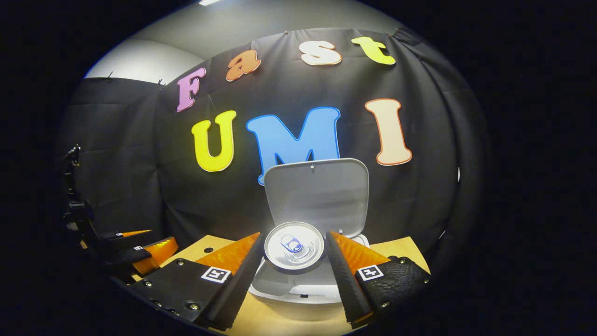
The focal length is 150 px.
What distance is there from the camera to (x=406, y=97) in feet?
1.322

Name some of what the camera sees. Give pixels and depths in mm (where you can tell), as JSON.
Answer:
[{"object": "pop can", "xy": [294, 246], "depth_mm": 120}, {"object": "garbage bin", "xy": [299, 291]}]

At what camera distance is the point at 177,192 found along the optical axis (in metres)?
0.631

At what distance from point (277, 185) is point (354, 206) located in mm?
146

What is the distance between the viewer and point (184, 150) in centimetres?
59.7

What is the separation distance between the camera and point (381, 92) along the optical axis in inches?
16.67

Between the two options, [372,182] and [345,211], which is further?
[372,182]

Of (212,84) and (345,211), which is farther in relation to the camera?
(212,84)

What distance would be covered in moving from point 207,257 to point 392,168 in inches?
22.51

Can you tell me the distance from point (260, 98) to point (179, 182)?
62.5 cm

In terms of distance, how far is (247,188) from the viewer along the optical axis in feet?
1.844

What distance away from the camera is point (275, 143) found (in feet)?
1.693

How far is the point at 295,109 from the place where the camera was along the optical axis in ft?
1.613

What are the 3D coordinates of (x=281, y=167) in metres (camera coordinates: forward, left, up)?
(0.251, 0.022, 0.007)

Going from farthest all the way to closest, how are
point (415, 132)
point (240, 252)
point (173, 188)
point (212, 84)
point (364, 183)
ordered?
point (173, 188)
point (212, 84)
point (415, 132)
point (364, 183)
point (240, 252)

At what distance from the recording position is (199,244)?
556 millimetres

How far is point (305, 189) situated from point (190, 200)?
68.2 centimetres

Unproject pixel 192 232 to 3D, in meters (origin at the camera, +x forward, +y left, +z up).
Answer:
(0.651, 0.596, -0.405)
